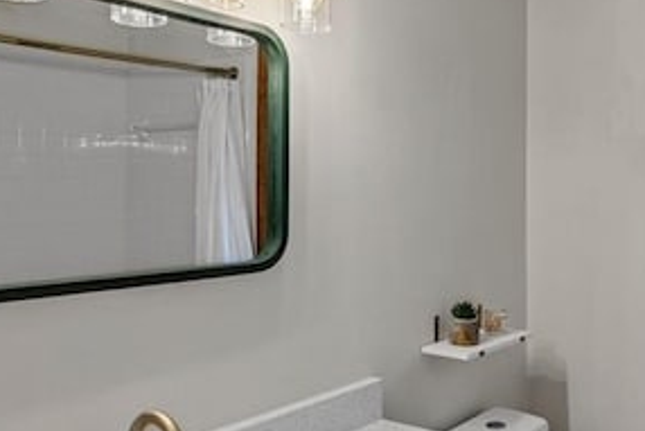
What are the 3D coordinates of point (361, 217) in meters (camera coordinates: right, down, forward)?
(0.11, 0.00, 1.85)

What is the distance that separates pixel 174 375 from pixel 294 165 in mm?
518

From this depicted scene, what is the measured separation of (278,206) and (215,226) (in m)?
0.16

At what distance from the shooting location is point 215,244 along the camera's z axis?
5.00 ft

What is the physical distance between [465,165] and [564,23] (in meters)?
0.68

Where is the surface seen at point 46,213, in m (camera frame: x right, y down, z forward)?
(-0.44, -0.01, 1.29)

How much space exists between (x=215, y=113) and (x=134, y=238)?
0.30m

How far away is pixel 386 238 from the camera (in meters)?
1.93

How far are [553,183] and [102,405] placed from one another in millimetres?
1678

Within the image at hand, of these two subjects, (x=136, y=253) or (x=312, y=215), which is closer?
(x=136, y=253)

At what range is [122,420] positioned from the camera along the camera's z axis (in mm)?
1370

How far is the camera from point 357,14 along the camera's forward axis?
1831mm

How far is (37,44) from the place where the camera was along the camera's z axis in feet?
4.17

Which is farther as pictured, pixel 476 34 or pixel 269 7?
pixel 476 34

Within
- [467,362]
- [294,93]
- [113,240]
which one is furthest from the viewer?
[467,362]

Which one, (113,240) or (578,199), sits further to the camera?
(578,199)

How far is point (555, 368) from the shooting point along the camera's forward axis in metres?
2.49

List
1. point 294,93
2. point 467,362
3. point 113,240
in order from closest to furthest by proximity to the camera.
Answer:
1. point 113,240
2. point 294,93
3. point 467,362

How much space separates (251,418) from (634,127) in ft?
5.00

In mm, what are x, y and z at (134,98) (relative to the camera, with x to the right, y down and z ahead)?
(-336, -217, 1407)

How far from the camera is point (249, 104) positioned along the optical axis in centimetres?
158

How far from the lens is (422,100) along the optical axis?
79.9 inches

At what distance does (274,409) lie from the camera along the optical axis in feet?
5.33
